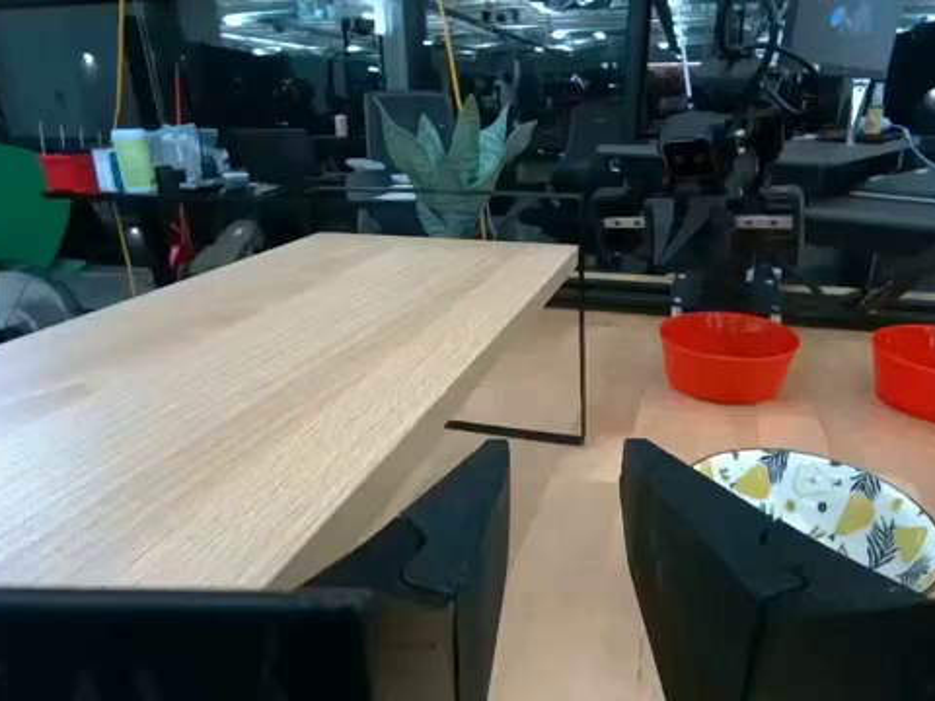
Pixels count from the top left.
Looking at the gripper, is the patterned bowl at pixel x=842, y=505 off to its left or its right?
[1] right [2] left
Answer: [1]
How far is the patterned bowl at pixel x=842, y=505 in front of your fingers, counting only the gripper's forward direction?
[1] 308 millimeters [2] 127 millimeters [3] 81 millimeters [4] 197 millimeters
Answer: [4]
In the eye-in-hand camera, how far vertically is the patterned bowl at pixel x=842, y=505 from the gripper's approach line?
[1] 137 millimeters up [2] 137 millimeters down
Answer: [2]
